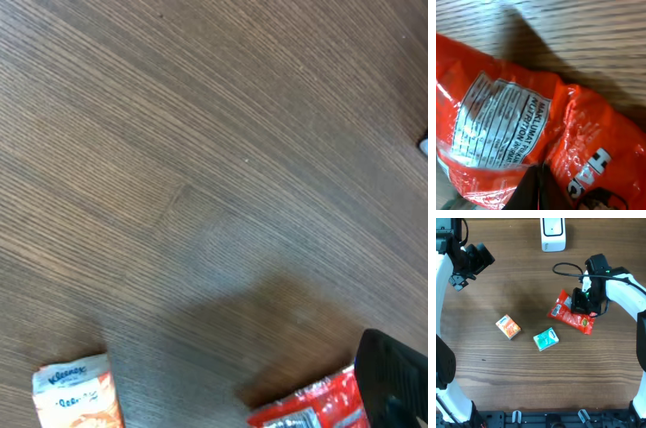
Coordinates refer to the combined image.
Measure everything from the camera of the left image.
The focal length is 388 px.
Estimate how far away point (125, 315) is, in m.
0.276
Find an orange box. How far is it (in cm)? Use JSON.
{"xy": [75, 392], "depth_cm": 24.9}
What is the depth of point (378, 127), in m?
0.297
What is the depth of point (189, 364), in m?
0.303
